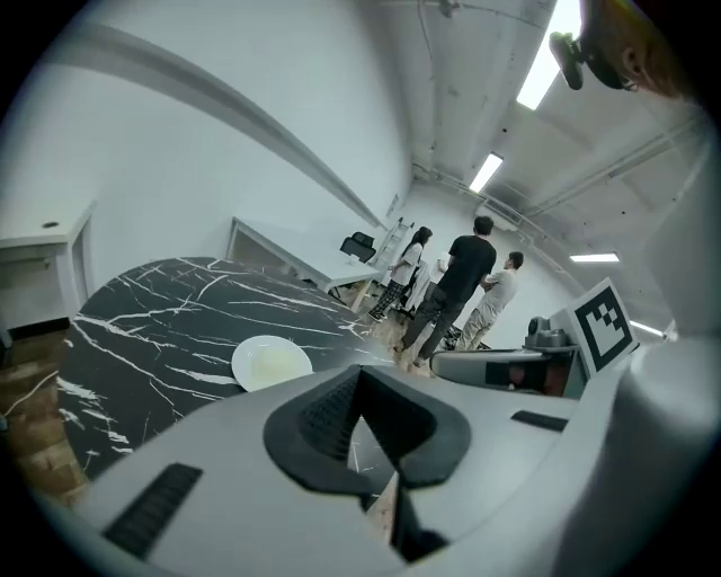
**Please report the distance between the lens and the plate. [feet]
Answer "not visible" if you can't see it.**
1 foot

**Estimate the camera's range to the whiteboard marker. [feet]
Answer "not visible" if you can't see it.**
not visible

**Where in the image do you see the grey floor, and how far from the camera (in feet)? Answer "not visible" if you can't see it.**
not visible

